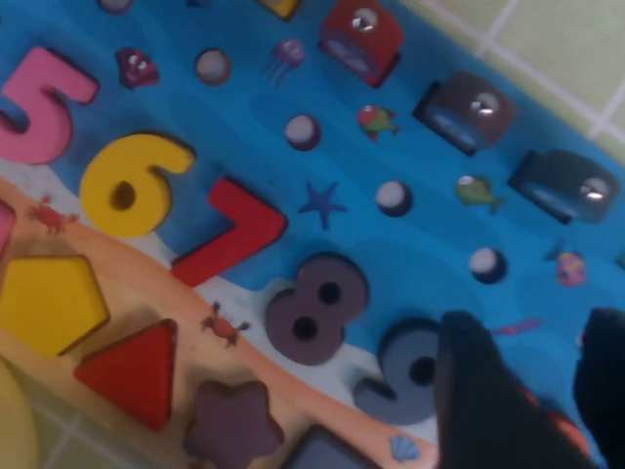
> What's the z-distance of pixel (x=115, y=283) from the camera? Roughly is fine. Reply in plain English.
The photo places pixel (x=115, y=283) at a depth of 0.21 m.
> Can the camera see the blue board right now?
yep
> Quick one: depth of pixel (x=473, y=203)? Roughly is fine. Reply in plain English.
Pixel (x=473, y=203) sits 0.21 m from the camera.
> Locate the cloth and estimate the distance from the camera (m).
I don't see any cloth in this image.
